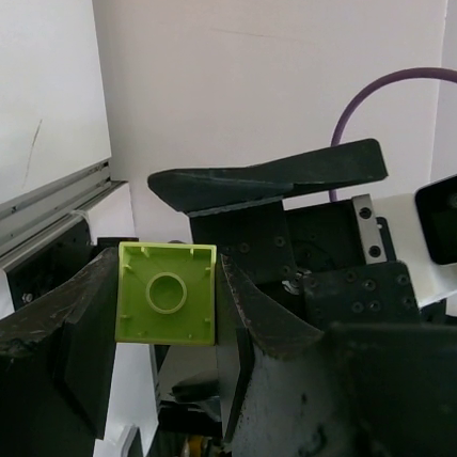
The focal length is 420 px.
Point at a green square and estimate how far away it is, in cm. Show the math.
Pixel: (166, 296)
Opposite edges: (164, 343), (167, 243)
Apparent size = sqrt((167 - 164)^2 + (343 - 243)^2) = 100 px
Real size: about 3.2 cm
Distance = focal length * real size / apparent size = 420 * 3.2 / 100 = 13.4 cm
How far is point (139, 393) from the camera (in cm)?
88.8
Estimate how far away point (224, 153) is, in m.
0.762
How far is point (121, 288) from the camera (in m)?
0.139
